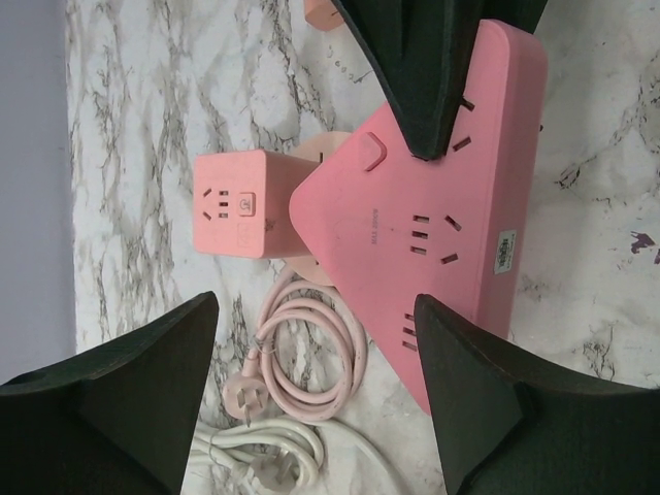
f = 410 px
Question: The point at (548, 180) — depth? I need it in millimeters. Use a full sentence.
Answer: Seen from the camera, the point at (548, 180) lies at a depth of 216 mm.

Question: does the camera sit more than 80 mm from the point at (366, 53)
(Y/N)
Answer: Y

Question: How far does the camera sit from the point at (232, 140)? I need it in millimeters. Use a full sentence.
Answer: The point at (232, 140) lies at roughly 355 mm from the camera.

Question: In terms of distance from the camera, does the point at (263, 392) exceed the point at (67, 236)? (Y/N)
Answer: N

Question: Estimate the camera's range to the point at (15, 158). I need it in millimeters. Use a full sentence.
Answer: The estimated depth of the point at (15, 158) from the camera is 506 mm.

